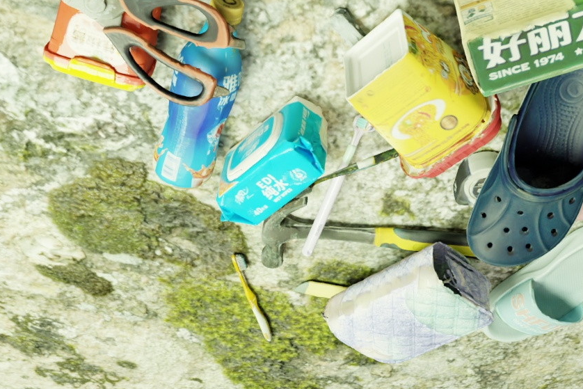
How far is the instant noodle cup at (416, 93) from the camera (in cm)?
60.1
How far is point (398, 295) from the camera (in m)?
0.779
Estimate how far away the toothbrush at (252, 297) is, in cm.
89.2
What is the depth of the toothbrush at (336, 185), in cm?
72.2
